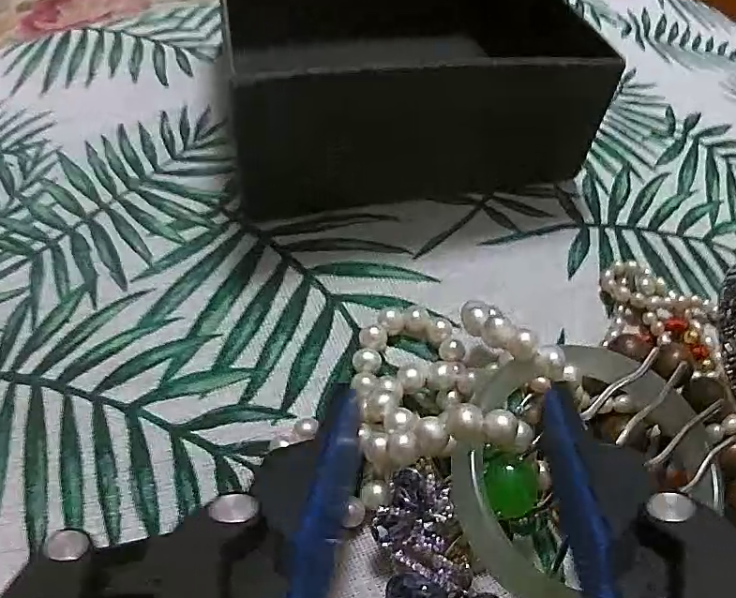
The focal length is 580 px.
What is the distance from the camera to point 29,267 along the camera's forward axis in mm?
170

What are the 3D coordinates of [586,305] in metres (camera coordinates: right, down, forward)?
(0.071, 0.003, 0.178)

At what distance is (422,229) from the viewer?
0.629 feet

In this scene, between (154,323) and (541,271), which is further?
(541,271)

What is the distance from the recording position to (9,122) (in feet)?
0.69

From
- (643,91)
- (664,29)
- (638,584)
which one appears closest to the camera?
(638,584)

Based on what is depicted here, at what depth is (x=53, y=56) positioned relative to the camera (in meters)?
0.24

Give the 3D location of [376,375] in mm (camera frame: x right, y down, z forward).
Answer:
(2, 21, 158)

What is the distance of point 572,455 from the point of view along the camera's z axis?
0.305 ft

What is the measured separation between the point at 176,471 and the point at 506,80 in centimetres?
14.4

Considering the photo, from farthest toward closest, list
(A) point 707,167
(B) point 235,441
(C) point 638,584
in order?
(A) point 707,167 → (B) point 235,441 → (C) point 638,584

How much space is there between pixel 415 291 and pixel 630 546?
0.373 ft

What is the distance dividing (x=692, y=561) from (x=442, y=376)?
8.5 cm

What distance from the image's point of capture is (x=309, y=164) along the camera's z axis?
17.1 cm

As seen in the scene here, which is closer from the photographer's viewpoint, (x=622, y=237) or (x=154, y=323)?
(x=154, y=323)

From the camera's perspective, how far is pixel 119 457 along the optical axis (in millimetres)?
139

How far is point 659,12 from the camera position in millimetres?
332

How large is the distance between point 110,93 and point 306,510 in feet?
0.69

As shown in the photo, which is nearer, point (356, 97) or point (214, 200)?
point (356, 97)

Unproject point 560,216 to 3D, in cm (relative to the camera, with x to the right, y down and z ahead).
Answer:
(7.0, -3.0, 20.0)

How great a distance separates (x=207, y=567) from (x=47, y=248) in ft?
0.47

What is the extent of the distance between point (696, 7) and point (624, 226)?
0.959ft

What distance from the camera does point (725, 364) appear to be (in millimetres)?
104
